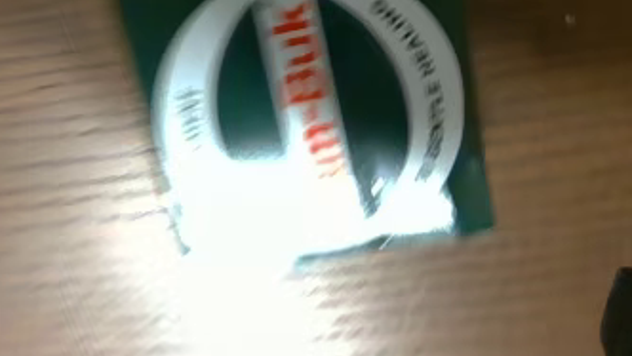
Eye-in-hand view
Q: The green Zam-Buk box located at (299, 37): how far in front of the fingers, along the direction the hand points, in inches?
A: Roughly 1.3 in ahead of the tips.
